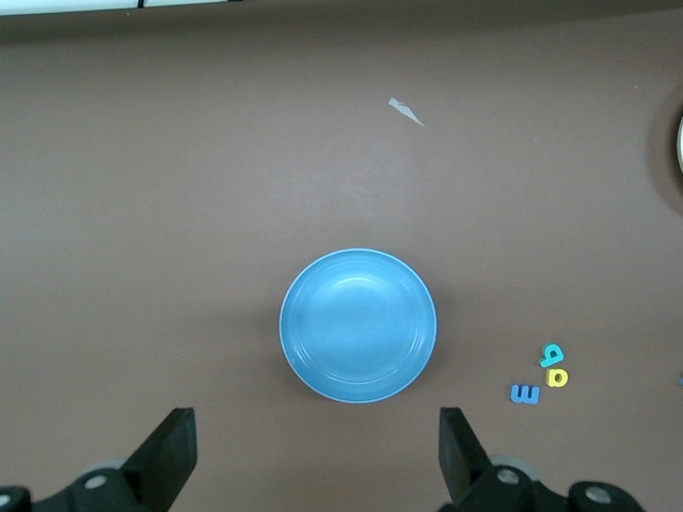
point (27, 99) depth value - 53.3 centimetres
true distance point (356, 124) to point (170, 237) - 28.4 centimetres
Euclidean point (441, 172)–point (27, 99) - 54.5 centimetres
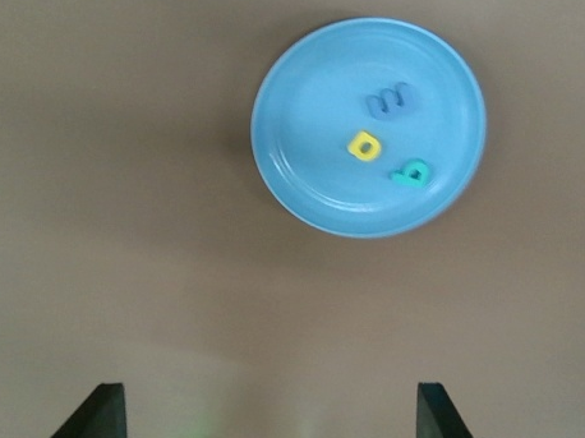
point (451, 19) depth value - 39.2 centimetres
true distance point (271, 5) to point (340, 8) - 5.6 centimetres
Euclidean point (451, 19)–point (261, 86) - 16.3 centimetres
